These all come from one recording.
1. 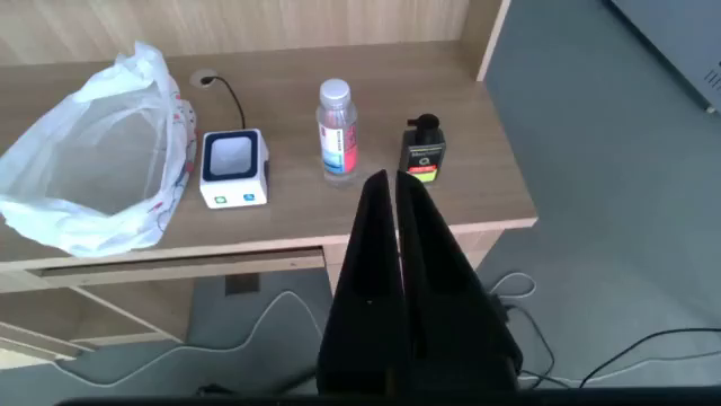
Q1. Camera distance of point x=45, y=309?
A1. 94.7 cm

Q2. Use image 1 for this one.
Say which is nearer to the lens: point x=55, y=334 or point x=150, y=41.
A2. point x=150, y=41

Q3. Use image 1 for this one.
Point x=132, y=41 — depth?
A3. 66.7 cm

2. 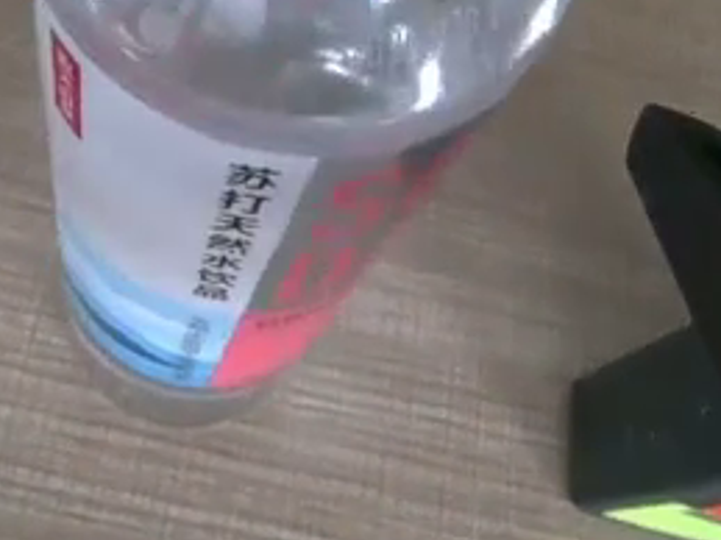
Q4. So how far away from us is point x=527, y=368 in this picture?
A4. 25.2 cm

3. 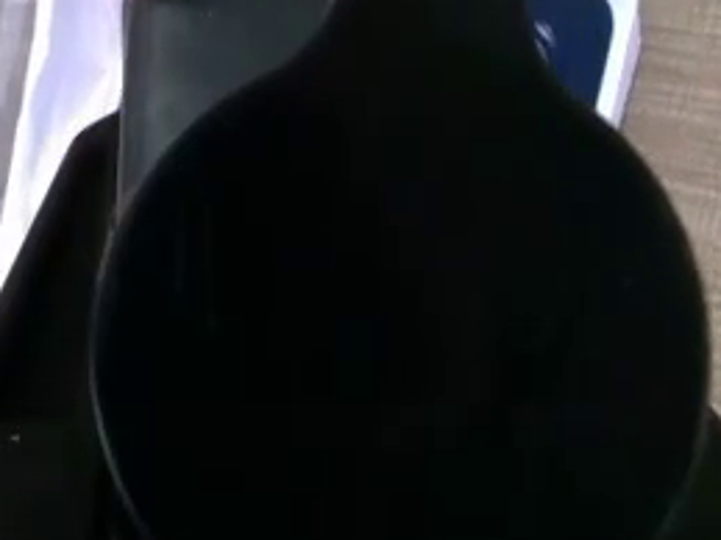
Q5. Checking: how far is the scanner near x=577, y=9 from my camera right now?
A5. 25.7 cm

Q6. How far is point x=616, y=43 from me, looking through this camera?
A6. 25.6 cm

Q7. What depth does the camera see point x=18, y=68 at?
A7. 31.5 cm

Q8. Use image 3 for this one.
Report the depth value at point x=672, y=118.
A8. 26.1 cm

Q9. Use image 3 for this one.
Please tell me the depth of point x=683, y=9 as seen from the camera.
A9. 25.8 cm

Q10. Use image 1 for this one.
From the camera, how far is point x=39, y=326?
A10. 92.6 cm

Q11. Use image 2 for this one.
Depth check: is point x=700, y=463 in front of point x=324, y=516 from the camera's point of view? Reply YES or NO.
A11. YES

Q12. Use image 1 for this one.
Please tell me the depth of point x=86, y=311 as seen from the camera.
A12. 94.9 cm

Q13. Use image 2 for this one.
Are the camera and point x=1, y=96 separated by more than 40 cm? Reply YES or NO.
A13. NO

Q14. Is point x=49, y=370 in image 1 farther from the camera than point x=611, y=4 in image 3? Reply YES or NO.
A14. YES

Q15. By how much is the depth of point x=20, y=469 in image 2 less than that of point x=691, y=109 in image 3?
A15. 5.1 cm

